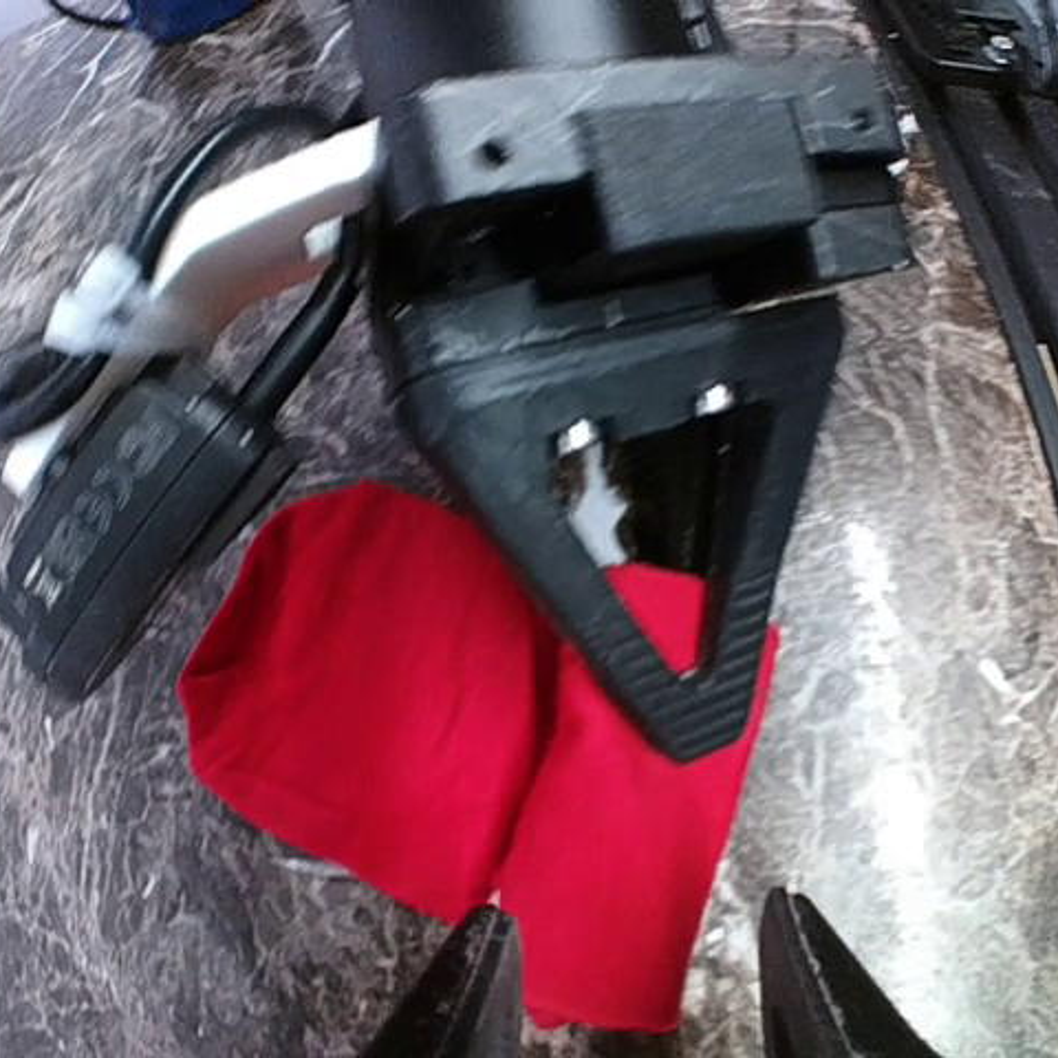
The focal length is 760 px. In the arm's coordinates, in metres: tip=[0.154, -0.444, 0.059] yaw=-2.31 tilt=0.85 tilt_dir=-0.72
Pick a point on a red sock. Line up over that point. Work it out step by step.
Red sock: at (624, 827)
Spot straight below the gripper: (642, 912)
Error right in the image ≈ -0.003 m
Error up in the image ≈ 0.015 m
Image right, in the arm's axes = (cos(yaw), sin(yaw)) = (cos(-2.31), sin(-2.31)) = (-0.674, -0.739)
Image up, in the arm's axes = (-sin(yaw), cos(yaw)) = (0.739, -0.674)
Move = error right * image right + error up * image up = -0.003 * (-0.674, -0.739) + 0.015 * (0.739, -0.674) = (0.013, -0.008) m
Goal = tip + move = (0.154, -0.444) + (0.013, -0.008) = (0.167, -0.452) m
Length of the move = sqrt(0.013^2 + (-0.008)^2) = 0.015 m
Already lined up (within 0.02 m)? 0.015 < 0.02, so yes
